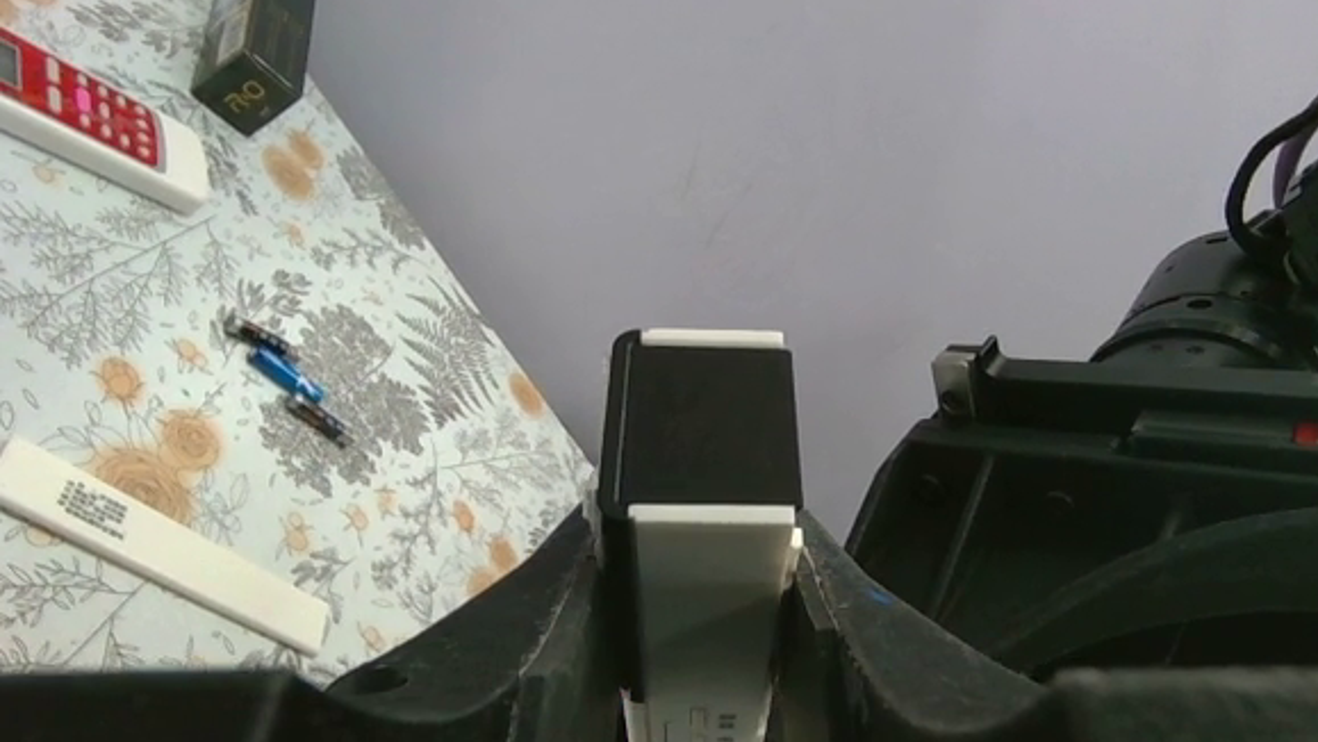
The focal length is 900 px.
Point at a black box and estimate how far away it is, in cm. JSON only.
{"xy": [256, 55], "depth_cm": 51.8}
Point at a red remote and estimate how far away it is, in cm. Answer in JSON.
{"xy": [92, 117], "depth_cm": 42.2}
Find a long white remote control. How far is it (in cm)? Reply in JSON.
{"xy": [706, 606], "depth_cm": 11.1}
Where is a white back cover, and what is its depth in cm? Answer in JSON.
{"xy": [149, 538], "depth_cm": 35.7}
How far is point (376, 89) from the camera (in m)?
0.705
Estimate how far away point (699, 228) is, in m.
0.738
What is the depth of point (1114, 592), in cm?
16.2
